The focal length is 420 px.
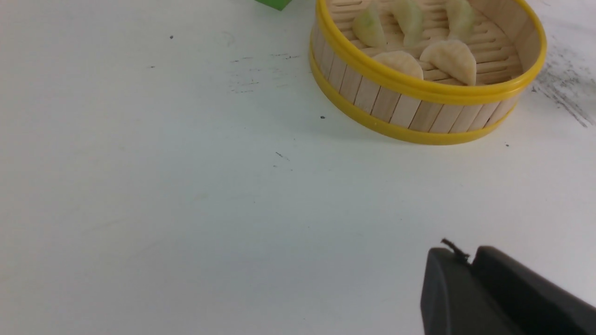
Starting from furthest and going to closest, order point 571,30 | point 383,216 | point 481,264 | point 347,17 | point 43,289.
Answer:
point 571,30 → point 347,17 → point 383,216 → point 43,289 → point 481,264

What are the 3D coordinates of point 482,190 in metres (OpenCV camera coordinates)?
(0.163, 0.020, 0.375)

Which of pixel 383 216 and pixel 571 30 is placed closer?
pixel 383 216

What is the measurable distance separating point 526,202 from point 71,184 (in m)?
0.382

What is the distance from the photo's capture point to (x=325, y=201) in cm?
35.0

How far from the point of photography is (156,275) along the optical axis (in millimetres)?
299

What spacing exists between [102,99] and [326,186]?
0.223 m

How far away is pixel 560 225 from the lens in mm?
360

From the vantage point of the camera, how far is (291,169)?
366 millimetres

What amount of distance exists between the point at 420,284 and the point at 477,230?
76 mm

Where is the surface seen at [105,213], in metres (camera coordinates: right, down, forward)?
(-0.148, 0.035, 0.325)

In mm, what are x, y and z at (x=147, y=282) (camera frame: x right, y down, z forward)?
(-105, 81, 296)

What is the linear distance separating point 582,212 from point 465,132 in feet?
0.396

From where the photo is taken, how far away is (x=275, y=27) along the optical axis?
0.484m

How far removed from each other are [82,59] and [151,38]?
0.071 metres

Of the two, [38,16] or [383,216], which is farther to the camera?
[38,16]

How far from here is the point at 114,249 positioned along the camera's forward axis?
30.8 centimetres

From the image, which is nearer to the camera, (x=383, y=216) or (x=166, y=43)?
(x=383, y=216)

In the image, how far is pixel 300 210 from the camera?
1.122 ft

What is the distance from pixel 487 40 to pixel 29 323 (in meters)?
0.470

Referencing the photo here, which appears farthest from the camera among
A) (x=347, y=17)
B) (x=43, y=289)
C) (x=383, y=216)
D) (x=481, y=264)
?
(x=347, y=17)

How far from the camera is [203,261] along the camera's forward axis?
0.309m

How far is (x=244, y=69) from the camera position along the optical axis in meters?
0.437
